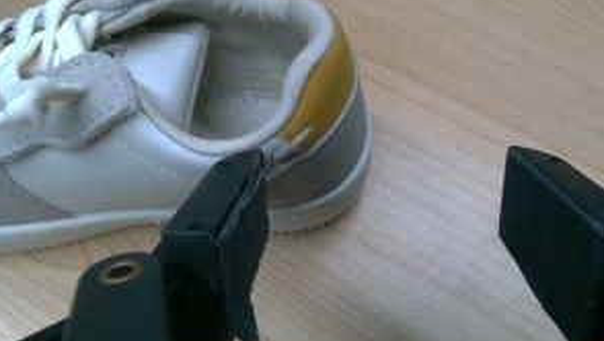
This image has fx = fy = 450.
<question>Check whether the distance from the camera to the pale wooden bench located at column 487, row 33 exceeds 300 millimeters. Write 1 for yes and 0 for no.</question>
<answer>0</answer>
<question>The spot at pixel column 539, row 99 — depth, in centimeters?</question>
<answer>Around 17.9 centimeters</answer>
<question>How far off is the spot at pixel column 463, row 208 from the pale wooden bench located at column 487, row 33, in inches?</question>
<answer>Around 3.6 inches</answer>
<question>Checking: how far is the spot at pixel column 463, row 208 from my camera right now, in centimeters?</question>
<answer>Around 15.7 centimeters</answer>
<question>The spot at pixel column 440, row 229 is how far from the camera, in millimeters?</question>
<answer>Around 153 millimeters</answer>
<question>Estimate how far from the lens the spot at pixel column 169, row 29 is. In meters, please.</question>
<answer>Around 0.133 meters</answer>
